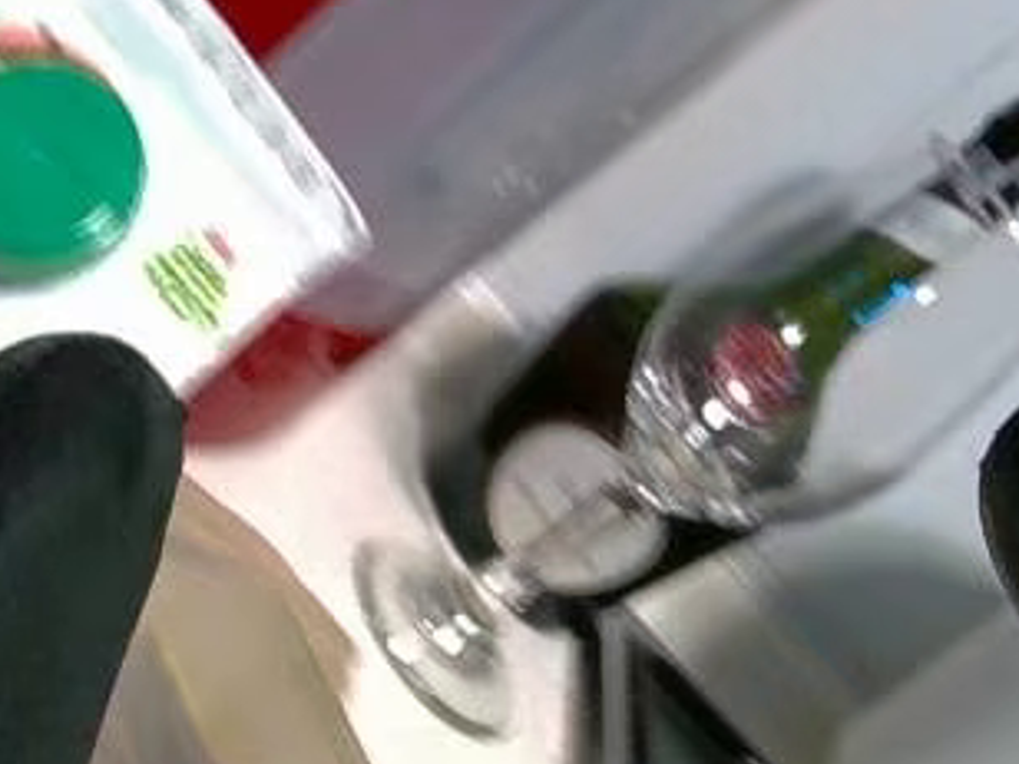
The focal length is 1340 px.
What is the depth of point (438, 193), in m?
0.308
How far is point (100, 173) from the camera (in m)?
0.170
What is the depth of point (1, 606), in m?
0.069
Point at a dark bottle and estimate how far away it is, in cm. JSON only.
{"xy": [544, 474], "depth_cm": 42.2}
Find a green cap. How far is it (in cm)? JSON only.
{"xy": [34, 170], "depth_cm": 16.7}
